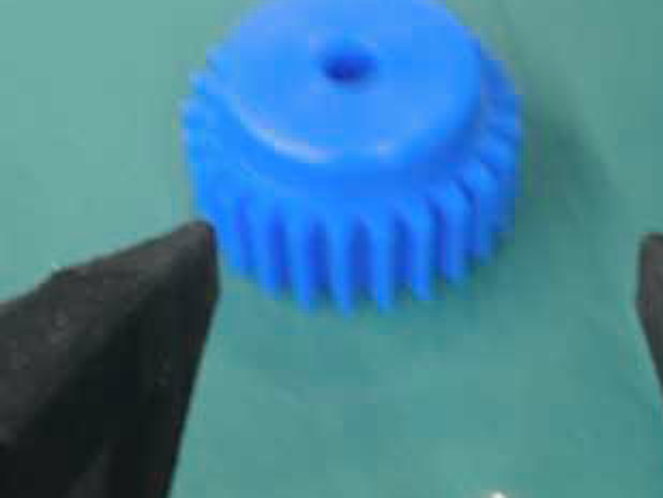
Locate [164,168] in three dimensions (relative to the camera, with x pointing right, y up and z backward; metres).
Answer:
(-0.043, 0.021, -0.360)

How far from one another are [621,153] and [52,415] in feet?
0.886

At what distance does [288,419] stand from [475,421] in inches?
1.62

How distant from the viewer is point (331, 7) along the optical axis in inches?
13.07

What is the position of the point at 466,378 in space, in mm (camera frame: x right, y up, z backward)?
(31, -29, -315)

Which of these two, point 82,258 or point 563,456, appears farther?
point 82,258

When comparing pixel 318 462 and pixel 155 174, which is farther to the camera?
pixel 155 174

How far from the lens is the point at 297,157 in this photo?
0.993 feet

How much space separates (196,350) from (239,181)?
6.53 inches

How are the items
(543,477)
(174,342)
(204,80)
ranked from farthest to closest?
(204,80) > (543,477) > (174,342)

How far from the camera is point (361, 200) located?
30.9cm

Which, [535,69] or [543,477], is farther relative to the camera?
[535,69]

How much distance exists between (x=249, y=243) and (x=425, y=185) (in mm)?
44

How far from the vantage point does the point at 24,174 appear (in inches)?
14.22

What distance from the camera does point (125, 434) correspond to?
0.429 ft

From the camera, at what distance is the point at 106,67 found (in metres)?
0.385

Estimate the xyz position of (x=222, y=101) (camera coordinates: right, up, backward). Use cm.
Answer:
(-2.5, 3.3, -31.7)

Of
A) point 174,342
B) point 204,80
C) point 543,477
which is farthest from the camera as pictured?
point 204,80

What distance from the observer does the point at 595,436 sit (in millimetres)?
303

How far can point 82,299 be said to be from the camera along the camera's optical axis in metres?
0.125

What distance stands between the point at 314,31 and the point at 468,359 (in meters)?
0.085

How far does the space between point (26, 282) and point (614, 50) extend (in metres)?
0.169

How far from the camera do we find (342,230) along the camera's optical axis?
0.308 m
